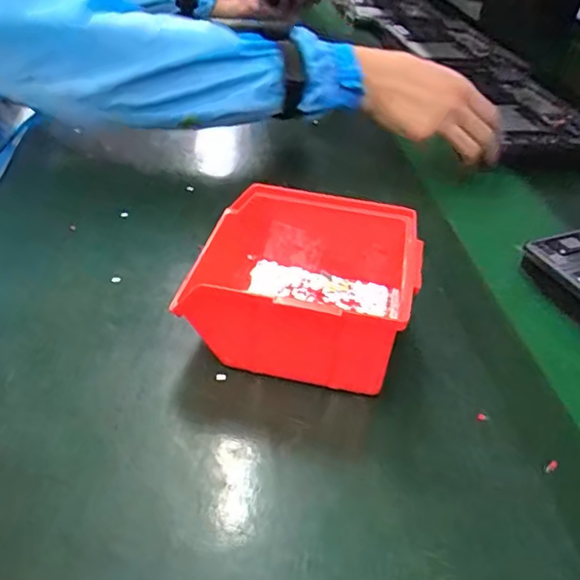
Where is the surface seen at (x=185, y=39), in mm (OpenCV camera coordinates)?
(-87, -207, 474)

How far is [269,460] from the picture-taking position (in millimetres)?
305

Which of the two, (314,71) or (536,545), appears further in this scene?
(314,71)

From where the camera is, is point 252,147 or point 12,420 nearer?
point 12,420

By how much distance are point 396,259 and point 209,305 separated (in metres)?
0.155

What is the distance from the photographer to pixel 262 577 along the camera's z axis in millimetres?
255

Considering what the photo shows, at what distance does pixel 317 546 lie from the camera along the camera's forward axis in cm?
26.9

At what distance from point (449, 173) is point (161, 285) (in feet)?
1.163

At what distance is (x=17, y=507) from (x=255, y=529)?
11.4cm

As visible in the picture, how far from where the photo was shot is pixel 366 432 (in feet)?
1.060

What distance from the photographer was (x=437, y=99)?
536mm

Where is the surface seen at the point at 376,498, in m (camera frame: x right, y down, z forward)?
(0.044, 0.106, 0.292)

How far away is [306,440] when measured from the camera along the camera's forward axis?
0.317 m

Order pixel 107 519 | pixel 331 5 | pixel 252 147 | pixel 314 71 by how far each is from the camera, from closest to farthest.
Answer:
pixel 107 519, pixel 314 71, pixel 252 147, pixel 331 5

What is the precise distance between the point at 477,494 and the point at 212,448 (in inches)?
5.59

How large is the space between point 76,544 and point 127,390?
3.66 inches

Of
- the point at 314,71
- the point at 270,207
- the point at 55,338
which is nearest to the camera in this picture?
the point at 55,338

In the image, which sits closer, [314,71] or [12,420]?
[12,420]

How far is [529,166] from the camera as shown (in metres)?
0.622

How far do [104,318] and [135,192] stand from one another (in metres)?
0.191

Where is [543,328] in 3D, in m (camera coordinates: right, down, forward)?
(0.194, 0.029, 0.439)

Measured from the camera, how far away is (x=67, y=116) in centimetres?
53.2

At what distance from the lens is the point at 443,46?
35.96 inches
